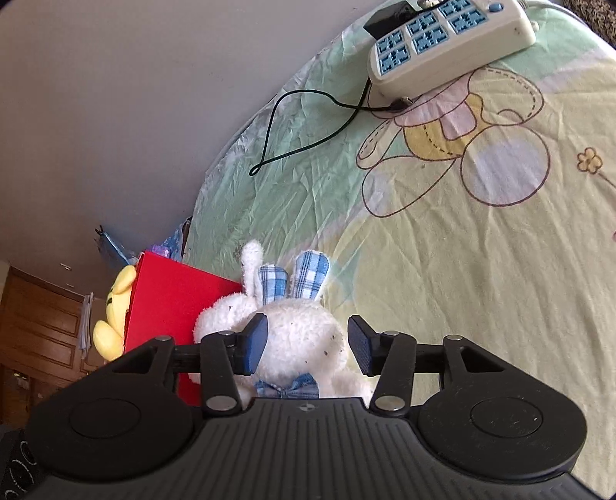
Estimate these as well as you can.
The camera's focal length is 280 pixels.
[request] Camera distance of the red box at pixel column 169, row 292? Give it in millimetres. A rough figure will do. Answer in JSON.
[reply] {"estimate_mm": 270}
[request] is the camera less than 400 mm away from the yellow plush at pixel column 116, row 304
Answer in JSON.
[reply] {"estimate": true}
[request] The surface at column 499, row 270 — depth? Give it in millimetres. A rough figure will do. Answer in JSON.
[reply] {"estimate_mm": 130}
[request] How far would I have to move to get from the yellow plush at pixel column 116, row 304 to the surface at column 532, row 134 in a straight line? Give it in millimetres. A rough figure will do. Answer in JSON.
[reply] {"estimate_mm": 366}
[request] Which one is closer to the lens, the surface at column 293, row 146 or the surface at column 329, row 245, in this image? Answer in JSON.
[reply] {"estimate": "surface at column 329, row 245"}
